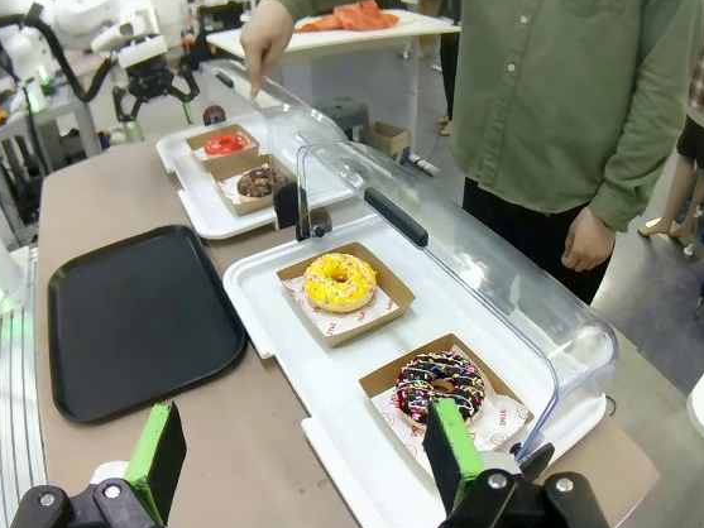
Looking at the point at column 157, row 384 and the black tray seen at column 137, row 321, the one further back is the black tray seen at column 137, row 321.
Relative to the camera, the point at column 530, row 231 sits at a depth of 29 inches.
Looking through the camera, the point at column 186, row 5 is about 134 inches away.
The depth of the point at column 545, row 118 is 23 inches.
Relative to the point at column 497, row 96, the point at column 427, row 129 is further back by 93 inches.
The point at column 525, row 181 appears at a camera distance of 26 inches.
The point at column 427, row 129 and the point at column 186, row 5 are 94 inches apart.
